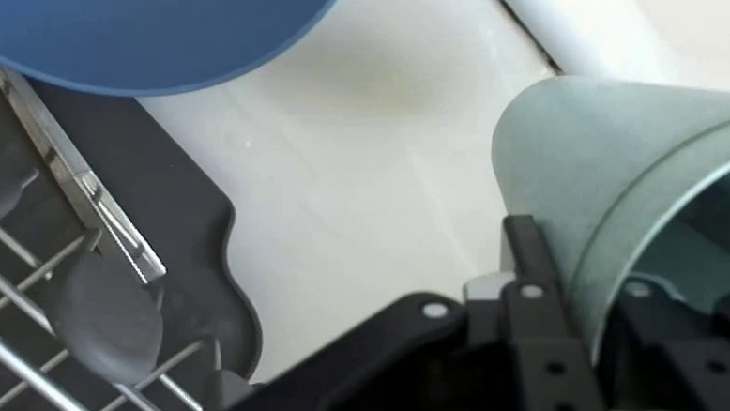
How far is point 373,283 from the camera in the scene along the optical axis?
341 millimetres

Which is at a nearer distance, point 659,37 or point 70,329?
point 70,329

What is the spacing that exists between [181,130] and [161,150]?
0.01 m

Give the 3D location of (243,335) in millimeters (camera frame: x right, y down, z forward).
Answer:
(-55, 59, 322)

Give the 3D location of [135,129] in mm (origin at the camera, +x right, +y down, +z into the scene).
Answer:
(-94, -31, 292)

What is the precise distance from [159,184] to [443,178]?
0.414 feet

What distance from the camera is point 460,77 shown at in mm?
309

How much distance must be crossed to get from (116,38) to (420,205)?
0.15 m

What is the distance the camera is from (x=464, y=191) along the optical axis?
0.33m

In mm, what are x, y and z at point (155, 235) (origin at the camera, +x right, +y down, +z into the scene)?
(-89, 12, 304)

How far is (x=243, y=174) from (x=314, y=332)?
0.291ft

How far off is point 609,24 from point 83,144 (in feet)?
0.75

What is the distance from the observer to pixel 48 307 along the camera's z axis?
19.6cm

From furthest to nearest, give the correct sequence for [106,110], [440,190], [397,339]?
[440,190], [106,110], [397,339]

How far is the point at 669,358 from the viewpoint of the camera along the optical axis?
96 mm

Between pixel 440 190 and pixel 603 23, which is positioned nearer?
pixel 603 23

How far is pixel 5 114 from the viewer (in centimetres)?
28.0

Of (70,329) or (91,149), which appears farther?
(91,149)

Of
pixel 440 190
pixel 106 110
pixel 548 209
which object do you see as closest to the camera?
pixel 548 209

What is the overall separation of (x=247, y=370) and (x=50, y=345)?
8.4 cm

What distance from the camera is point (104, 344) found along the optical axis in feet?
0.64

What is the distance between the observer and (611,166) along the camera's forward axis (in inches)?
5.14

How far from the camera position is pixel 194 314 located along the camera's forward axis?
12.37 inches
